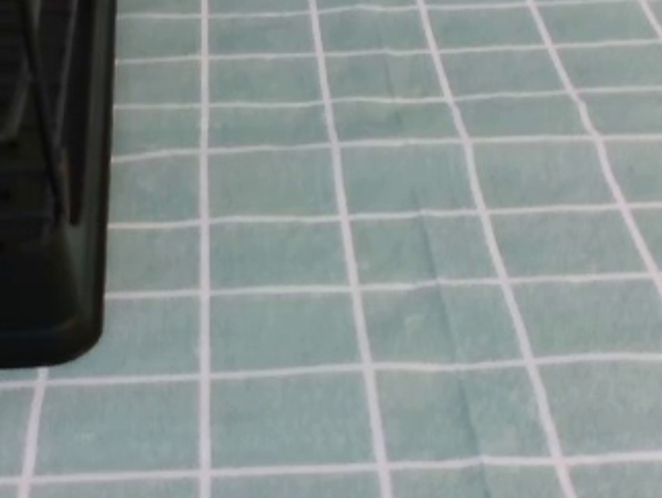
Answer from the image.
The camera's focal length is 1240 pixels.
The spot at (381, 62) is less than 0.4 m from camera, true? nope
Next, the distance between the spot at (134, 167) and the spot at (360, 385). [metres] Roughly is fine. It's about 0.14 m.
Need to know the nearer one: the spot at (420, 291) or the spot at (210, 445). The spot at (210, 445), I think.
Quick sanity check: the spot at (360, 385) more than 0.64 m out from the camera? nope
Can you measure the spot at (420, 291) to the spot at (381, 62)? [metres] Roughly is fine. 0.15 m or so.
